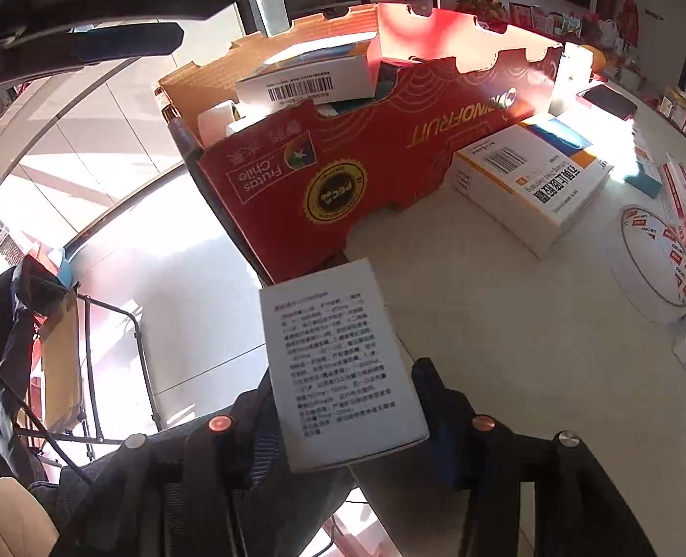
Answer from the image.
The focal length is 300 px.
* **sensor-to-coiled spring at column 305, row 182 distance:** not found
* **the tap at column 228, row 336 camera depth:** can't see any tap
